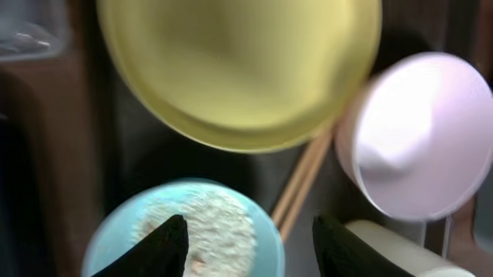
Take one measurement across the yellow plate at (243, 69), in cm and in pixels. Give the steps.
Physical span ≈ 16.8 cm
Opposite edges: (122, 76), (364, 76)
Span in the image = 364 - 122 = 242 px
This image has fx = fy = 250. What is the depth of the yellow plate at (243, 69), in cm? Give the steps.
Distance = focal length · physical span / span in the image = 250 · 16.8 / 242 = 17.4 cm
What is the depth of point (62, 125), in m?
0.17
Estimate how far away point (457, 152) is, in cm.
19.7
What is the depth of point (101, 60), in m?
0.17
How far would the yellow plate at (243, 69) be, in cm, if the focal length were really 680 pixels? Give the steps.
Distance = focal length · physical span / span in the image = 680 · 16.8 / 242 = 47.2 cm
